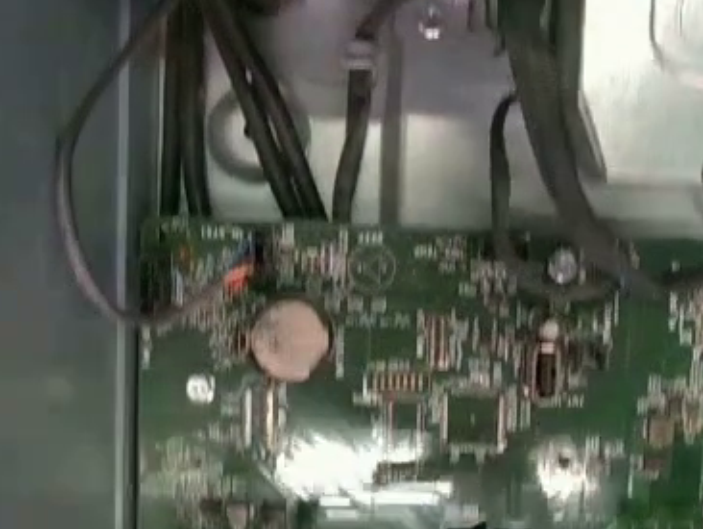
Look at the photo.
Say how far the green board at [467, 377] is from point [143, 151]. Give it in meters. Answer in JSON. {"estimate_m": 0.106}
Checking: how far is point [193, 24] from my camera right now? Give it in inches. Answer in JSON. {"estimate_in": 8.5}
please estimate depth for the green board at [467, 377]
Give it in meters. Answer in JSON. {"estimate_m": 0.204}
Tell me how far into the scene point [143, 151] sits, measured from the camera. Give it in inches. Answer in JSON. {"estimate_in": 8.3}
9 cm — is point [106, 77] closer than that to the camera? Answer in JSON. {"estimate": false}
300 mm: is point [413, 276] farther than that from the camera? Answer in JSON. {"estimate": false}
